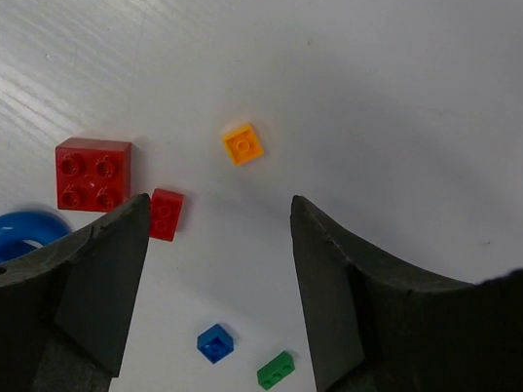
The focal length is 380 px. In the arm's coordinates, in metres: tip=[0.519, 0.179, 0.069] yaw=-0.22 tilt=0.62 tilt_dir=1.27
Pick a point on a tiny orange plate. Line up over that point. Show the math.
Tiny orange plate: at (243, 142)
Spot straight below the gripper: (217, 164)
Gap right in the image ~ 0.013 m
Gap up in the image ~ 0.013 m
Image right, in the arm's axes = (cos(yaw), sin(yaw)) = (cos(-0.22), sin(-0.22)) = (0.976, -0.218)
Image up, in the arm's axes = (-sin(yaw), cos(yaw)) = (0.218, 0.976)
Move = gap right * image right + gap up * image up = 0.013 * (0.976, -0.218) + 0.013 * (0.218, 0.976) = (0.016, 0.010) m
New position = tip + move = (0.519, 0.179) + (0.016, 0.010) = (0.535, 0.189) m
Distance to move = sqrt(0.016**2 + 0.010**2) = 0.019 m
Lined up before the move (within 0.02 m)? 0.019 < 0.02, so yes
